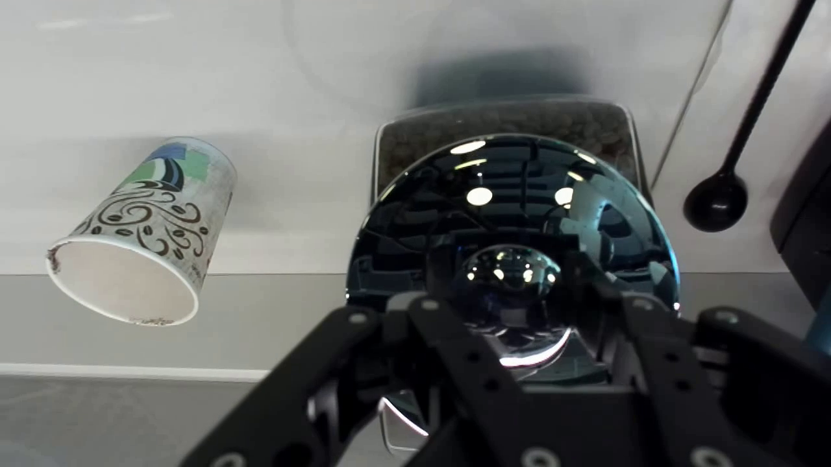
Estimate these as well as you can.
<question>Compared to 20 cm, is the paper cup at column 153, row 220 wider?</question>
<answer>no</answer>
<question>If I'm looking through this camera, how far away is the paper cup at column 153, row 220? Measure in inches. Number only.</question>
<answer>11</answer>
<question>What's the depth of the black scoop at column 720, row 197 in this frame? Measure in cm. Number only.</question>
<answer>34</answer>
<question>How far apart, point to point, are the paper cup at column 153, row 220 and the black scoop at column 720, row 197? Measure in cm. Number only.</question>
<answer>38</answer>
